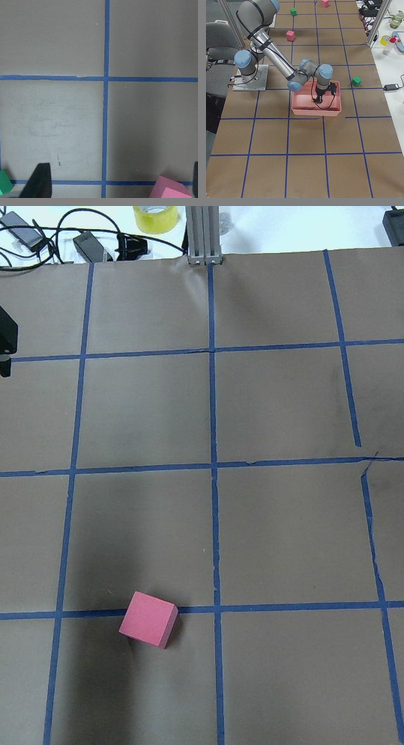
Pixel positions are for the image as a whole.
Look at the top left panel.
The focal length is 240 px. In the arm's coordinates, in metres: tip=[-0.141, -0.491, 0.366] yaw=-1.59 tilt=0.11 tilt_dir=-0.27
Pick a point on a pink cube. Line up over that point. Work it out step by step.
Pink cube: pixel (170, 197)
Going straight down, the gripper lands at: (109, 111)
Offset right in the picture ~ 0.119 m
Offset up in the picture ~ -0.173 m
Picture right, in the arm's axes = (cos(yaw), sin(yaw)) = (cos(-1.59), sin(-1.59)) = (-0.019, -1.000)
Picture up, in the arm's axes = (-sin(yaw), cos(yaw)) = (1.000, -0.019)
Move = offset right * picture right + offset up * picture up = 0.119 * (-0.019, -1.000) + (-0.173) * (1.000, -0.019) = (-0.175, -0.116) m
Target = tip + move = (-0.141, -0.491) + (-0.175, -0.116) = (-0.316, -0.607) m
Distance to move = sqrt((-0.175)**2 + (-0.116)**2) = 0.210 m
Lined up before the move (within 0.02 m)? 0.210 >= 0.02, so no
